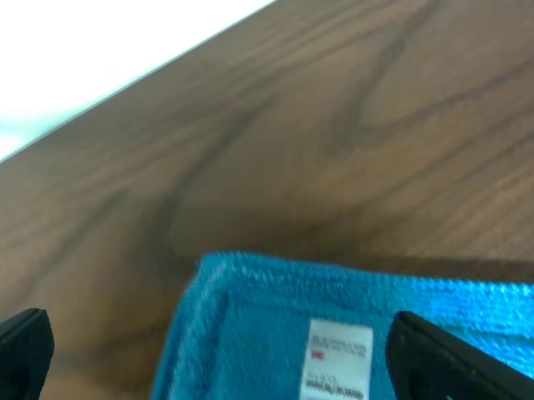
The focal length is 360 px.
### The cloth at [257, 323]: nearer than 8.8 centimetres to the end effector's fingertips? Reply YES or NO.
YES

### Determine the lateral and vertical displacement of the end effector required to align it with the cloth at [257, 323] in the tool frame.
1.7 centimetres to the right; 3.2 centimetres down

